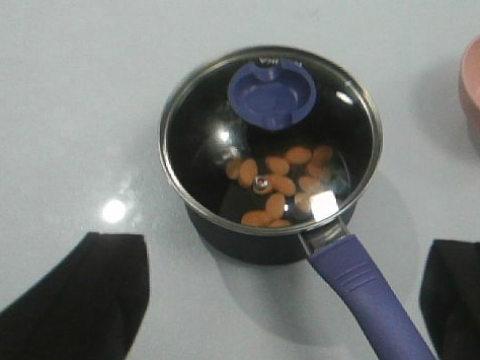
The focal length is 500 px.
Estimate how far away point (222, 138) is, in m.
0.40
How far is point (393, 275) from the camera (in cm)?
41.9
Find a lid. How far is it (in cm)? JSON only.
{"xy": [253, 168], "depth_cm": 39.8}
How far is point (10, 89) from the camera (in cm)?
51.3
